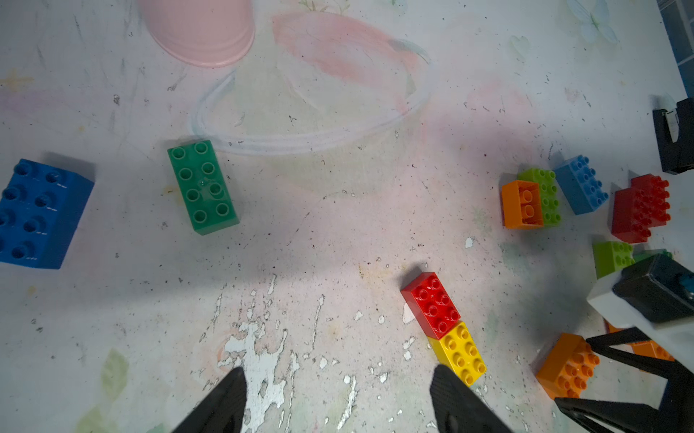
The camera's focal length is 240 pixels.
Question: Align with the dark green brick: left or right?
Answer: left

